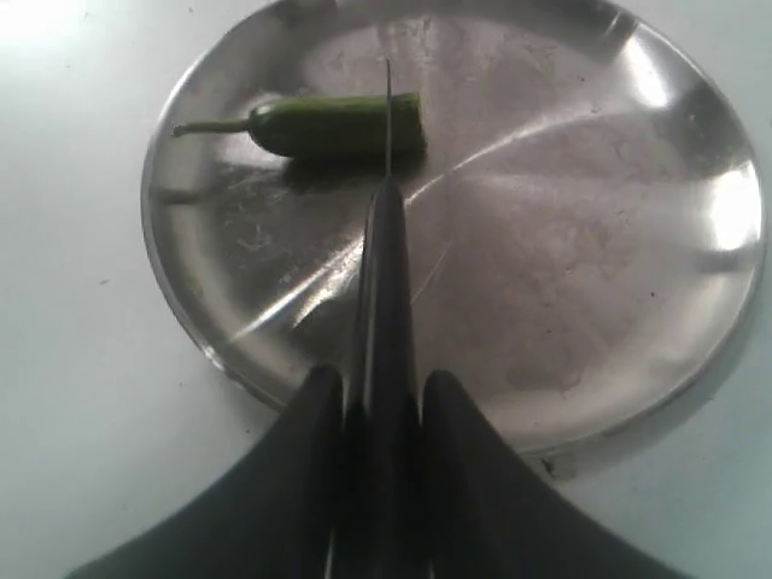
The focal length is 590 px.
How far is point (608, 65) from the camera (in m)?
0.301
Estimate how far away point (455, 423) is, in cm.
9.1
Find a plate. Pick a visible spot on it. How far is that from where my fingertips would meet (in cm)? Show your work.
Where the fingertips would meet: at (382, 422), depth ≈ 12.0 cm
Plate: at (583, 196), depth ≈ 26.6 cm
Forward = object depth - fingertip depth = 26.6 - 12.0 = 14.6 cm
Right of the fingertips ≈ 8.9 cm
Down from the fingertips ≈ -6.3 cm
Total distance = √(forward² + right² + down²) = √(14.6² + 8.9² + (-6.3)²) = 18.2 cm
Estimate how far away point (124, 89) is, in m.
0.320
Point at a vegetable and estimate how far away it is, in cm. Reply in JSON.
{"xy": [302, 127], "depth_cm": 25.9}
